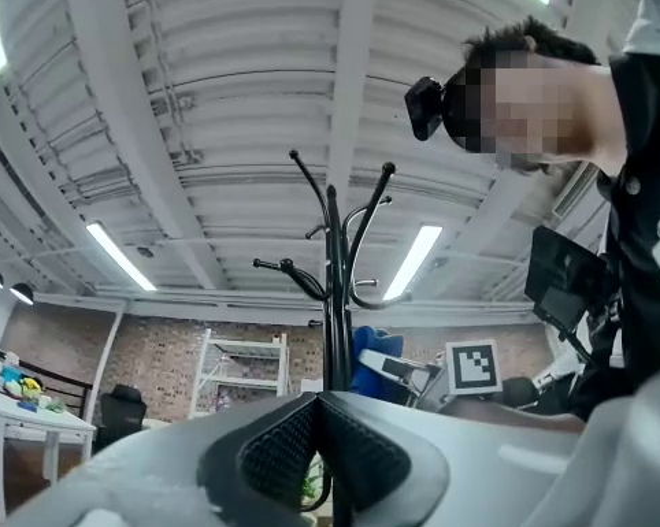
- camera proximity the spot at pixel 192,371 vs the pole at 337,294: the pole at 337,294
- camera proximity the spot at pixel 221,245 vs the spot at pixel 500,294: the spot at pixel 221,245
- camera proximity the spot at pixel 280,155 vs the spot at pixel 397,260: the spot at pixel 280,155
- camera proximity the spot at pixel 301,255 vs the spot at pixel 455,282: the spot at pixel 301,255
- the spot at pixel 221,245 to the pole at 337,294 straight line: 8 ft
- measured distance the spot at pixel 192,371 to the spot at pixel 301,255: 7 ft
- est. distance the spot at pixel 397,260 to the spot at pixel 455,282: 4 ft
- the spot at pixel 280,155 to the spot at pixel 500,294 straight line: 13 ft
